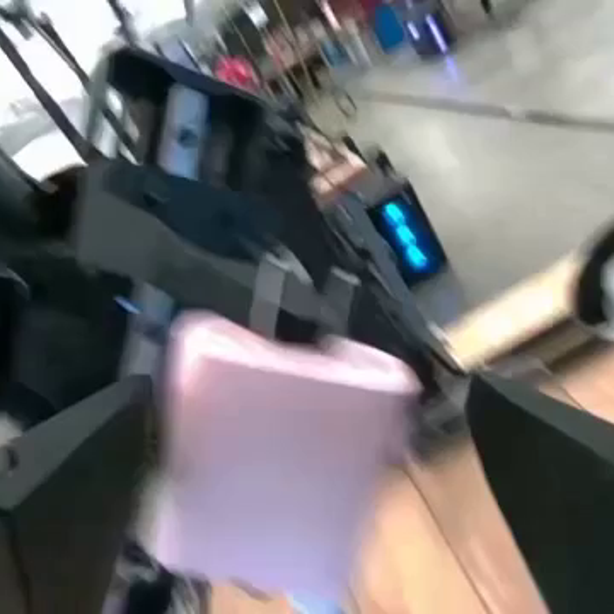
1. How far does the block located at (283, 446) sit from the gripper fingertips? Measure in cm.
1.4 cm
